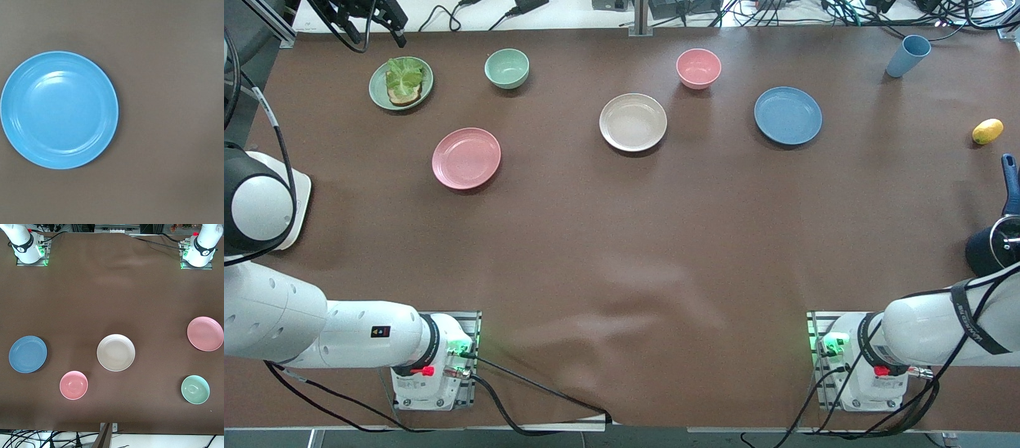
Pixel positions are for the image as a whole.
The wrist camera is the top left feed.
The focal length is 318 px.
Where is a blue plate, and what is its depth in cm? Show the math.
Location: (60, 109)
Endpoints: (16, 68), (101, 152)
Span in pixels = sqrt((101 - 16)^2 + (152 - 68)^2) = 120 px
Physical span ≈ 20.1 cm
Depth = focal length * physical span / span in pixels = 318 * 20.1 / 120 = 53.3 cm
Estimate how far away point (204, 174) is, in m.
0.563
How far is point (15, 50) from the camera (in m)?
0.542
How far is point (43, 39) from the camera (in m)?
0.539
